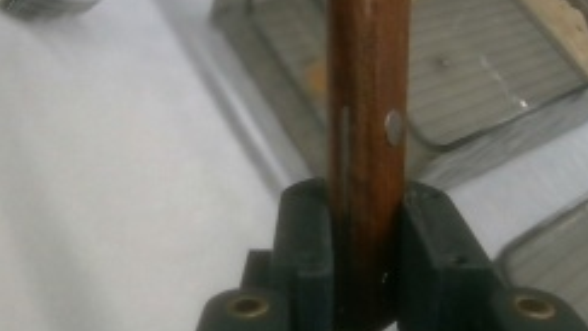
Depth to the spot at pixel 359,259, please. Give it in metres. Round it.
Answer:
About 0.09 metres from the camera.
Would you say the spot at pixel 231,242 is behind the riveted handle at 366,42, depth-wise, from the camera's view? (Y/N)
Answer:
Y
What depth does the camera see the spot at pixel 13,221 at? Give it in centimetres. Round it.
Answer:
That's 21 centimetres.
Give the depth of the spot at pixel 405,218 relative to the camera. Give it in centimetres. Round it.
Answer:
9 centimetres or so.
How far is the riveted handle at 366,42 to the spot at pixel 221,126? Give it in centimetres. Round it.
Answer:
Approximately 19 centimetres.
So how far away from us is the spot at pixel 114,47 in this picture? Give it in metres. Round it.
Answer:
I'd say 0.26 metres.
